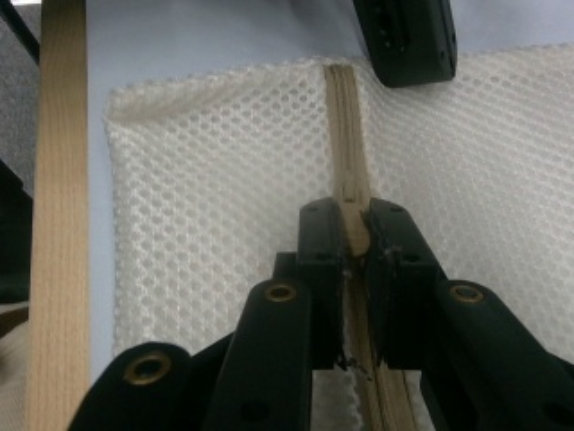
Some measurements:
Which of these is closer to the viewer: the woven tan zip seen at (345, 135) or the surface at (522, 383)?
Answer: The surface at (522, 383).
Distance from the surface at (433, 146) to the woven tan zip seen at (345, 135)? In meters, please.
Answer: About 0.032 meters.
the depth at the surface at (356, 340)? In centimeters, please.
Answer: About 9.1 centimeters.
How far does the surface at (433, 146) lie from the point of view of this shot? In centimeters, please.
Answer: About 13.1 centimeters.
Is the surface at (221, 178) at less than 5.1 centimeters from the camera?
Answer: No.
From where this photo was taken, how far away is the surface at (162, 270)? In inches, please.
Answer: About 4.7 inches.
